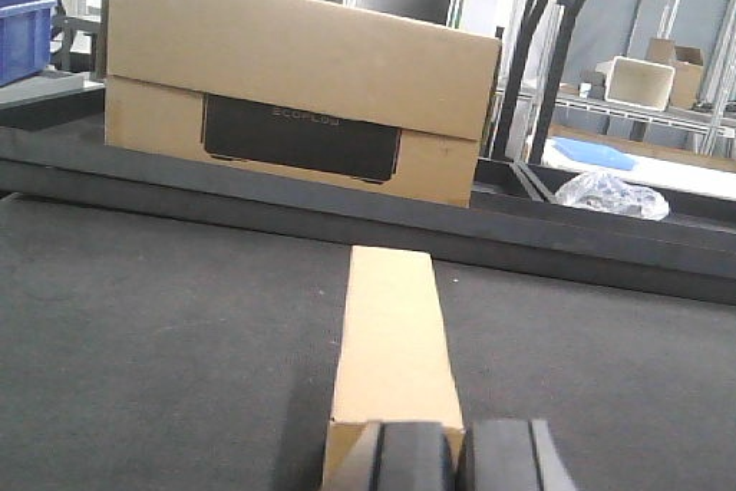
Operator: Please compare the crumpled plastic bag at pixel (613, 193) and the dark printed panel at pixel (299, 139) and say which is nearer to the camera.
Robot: dark printed panel
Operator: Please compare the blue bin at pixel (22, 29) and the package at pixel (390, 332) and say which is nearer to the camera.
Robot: package
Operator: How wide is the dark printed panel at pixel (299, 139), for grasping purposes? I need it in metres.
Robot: 0.073
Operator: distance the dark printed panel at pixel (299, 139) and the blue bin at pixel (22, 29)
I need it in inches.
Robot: 41.7
